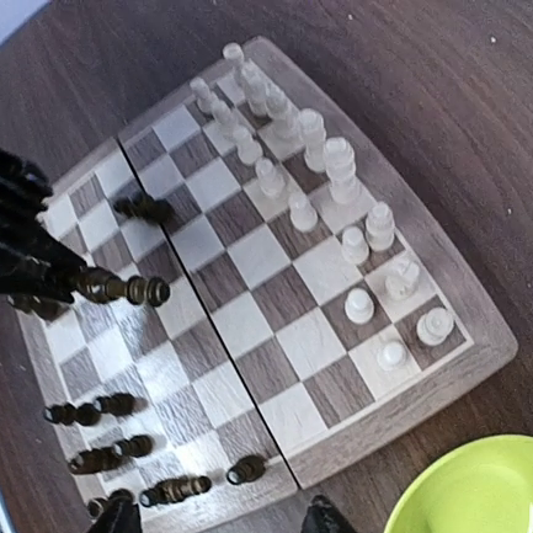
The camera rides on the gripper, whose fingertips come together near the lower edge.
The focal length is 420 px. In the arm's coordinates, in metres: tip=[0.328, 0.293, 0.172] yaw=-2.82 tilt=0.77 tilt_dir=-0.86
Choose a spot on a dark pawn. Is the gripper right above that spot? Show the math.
Dark pawn: at (249, 468)
Where the gripper would land: (305, 456)
Error right in the picture ≈ -0.027 m
Error up in the picture ≈ -0.005 m
Picture right, in the arm's axes = (cos(yaw), sin(yaw)) = (cos(-2.82), sin(-2.82)) = (-0.949, -0.316)
Picture up, in the arm's axes = (-sin(yaw), cos(yaw)) = (0.316, -0.949)
Move = error right × picture right + error up × picture up = -0.027 × (-0.949, -0.316) + (-0.005) × (0.316, -0.949) = (0.024, 0.013) m
Goal = tip + move = (0.328, 0.293) + (0.024, 0.013) = (0.352, 0.306) m
Length of the move = √(0.024² + 0.013²) = 0.027 m
Lined up (within 0.02 m)? 0.027 ≥ 0.02, so no
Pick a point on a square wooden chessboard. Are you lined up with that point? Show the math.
Square wooden chessboard: at (251, 362)
Where the gripper would land: (305, 456)
Error right in the picture ≈ -0.028 m
Error up in the picture ≈ 0.054 m
Picture right, in the arm's axes = (cos(yaw), sin(yaw)) = (cos(-2.82), sin(-2.82)) = (-0.949, -0.316)
Picture up, in the arm's axes = (-sin(yaw), cos(yaw)) = (0.316, -0.949)
Move = error right × picture right + error up × picture up = -0.028 × (-0.949, -0.316) + 0.054 × (0.316, -0.949) = (0.044, -0.042) m
Goal = tip + move = (0.328, 0.293) + (0.044, -0.042) = (0.372, 0.251) m
Length of the move = √(0.044² + (-0.042)²) = 0.061 m
Lined up (within 0.02 m)? 0.061 ≥ 0.02, so no
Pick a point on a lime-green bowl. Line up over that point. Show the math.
Lime-green bowl: at (495, 517)
Where the gripper would land: (305, 456)
Error right in the picture ≈ 0.110 m
Error up in the picture ≈ -0.049 m
Picture right, in the arm's axes = (cos(yaw), sin(yaw)) = (cos(-2.82), sin(-2.82)) = (-0.949, -0.316)
Picture up, in the arm's axes = (-sin(yaw), cos(yaw)) = (0.316, -0.949)
Move = error right × picture right + error up × picture up = 0.110 × (-0.949, -0.316) + (-0.049) × (0.316, -0.949) = (-0.120, 0.012) m
Goal = tip + move = (0.328, 0.293) + (-0.120, 0.012) = (0.208, 0.305) m
Length of the move = √((-0.120)² + 0.012²) = 0.121 m
Lined up to begin with (within 0.02 m)? 0.121 ≥ 0.02, so no
